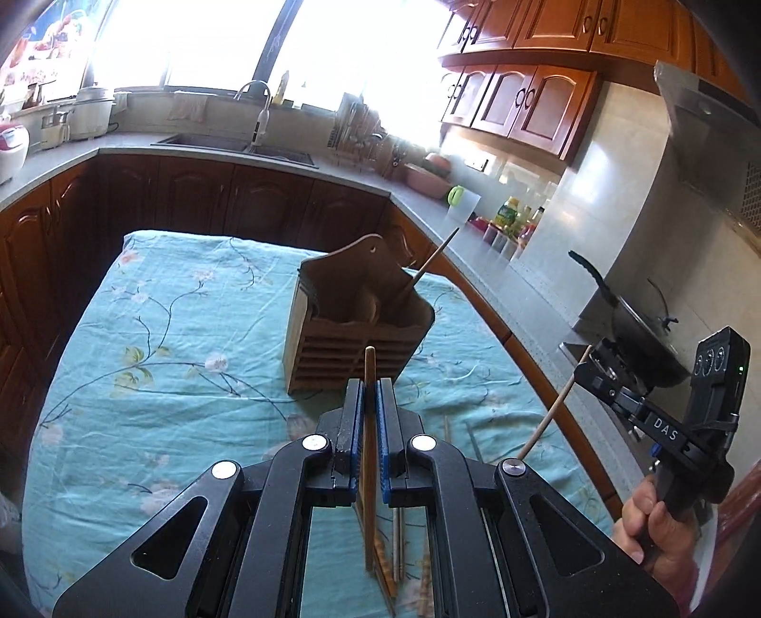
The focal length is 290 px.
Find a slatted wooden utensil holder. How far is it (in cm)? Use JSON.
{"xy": [352, 333], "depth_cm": 29.7}
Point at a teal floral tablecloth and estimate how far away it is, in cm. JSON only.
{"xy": [167, 381], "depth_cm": 26.9}
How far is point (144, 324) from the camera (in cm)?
31.0
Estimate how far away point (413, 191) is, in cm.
154.2
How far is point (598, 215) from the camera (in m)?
0.664
